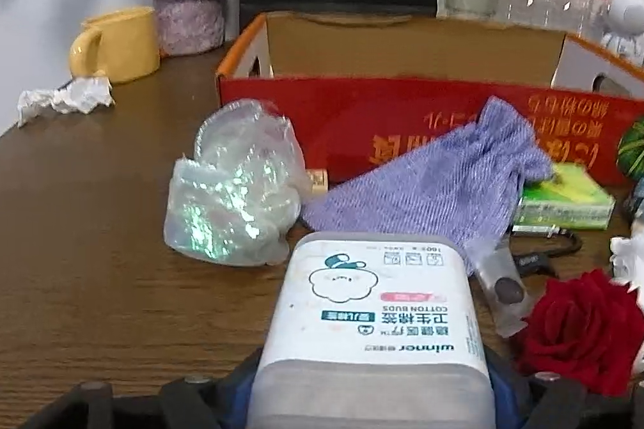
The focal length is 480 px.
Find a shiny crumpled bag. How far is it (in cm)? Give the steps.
Position in the image: (229, 199)
Edges: (221, 265), (261, 103)
Size in pixels = √((261 - 221)² + (265 - 103)²) = 167 px
Actual size ≈ 7.3 cm
Distance from the camera = focal length · actual size / size in pixels = 480 · 7.3 / 167 = 21.0 cm
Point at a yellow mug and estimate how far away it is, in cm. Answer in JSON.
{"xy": [118, 44], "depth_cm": 45.6}
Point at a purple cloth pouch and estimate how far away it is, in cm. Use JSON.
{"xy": [440, 188], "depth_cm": 26.7}
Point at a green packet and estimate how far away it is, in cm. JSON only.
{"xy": [568, 196], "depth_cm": 26.2}
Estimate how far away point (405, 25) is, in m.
0.45
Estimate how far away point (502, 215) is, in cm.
23.3
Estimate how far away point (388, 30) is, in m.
0.45
